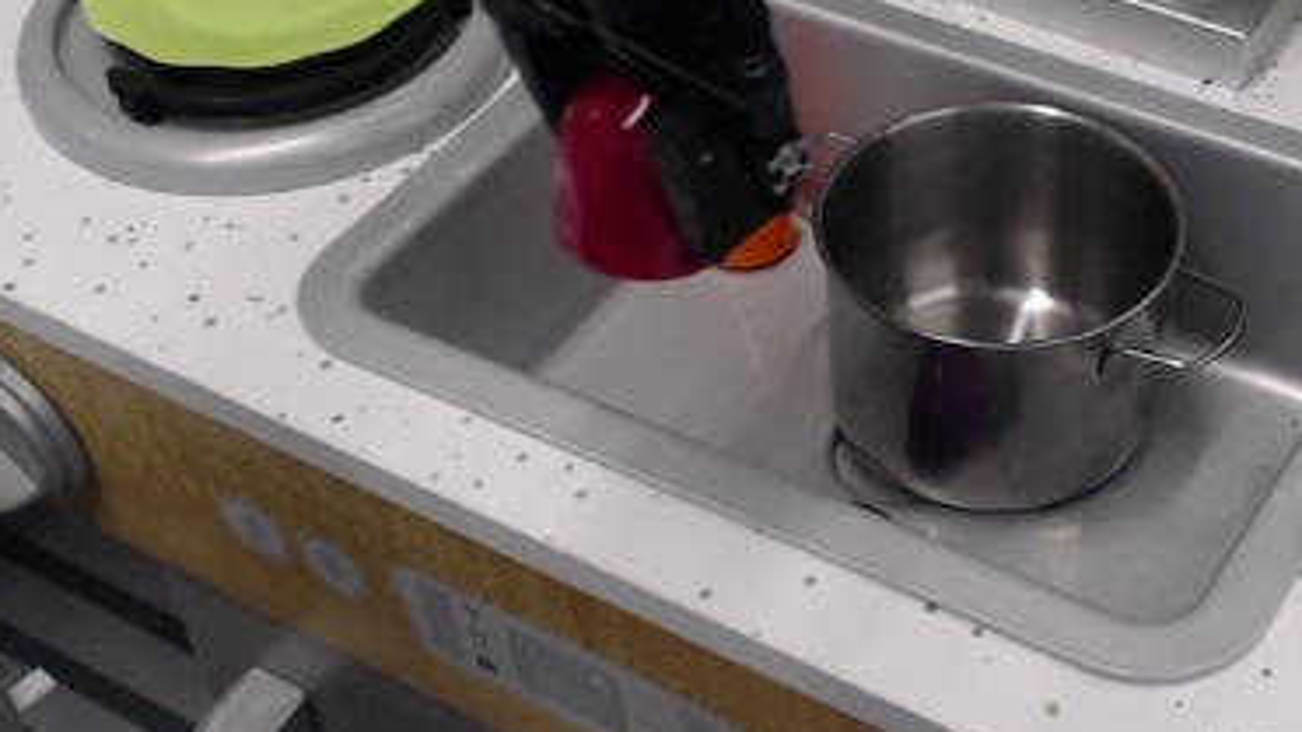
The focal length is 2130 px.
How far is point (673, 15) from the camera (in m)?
0.431
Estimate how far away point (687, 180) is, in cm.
44.6
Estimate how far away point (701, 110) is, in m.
0.435
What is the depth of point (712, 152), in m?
0.439
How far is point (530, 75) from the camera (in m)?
0.479
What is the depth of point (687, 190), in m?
0.451
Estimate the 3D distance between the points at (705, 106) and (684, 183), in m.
0.021
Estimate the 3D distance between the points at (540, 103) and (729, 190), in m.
0.056
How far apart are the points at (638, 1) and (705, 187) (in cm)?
4.1
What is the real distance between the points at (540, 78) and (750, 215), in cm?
5.6
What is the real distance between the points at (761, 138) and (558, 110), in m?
0.078
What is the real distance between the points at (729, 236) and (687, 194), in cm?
2.7
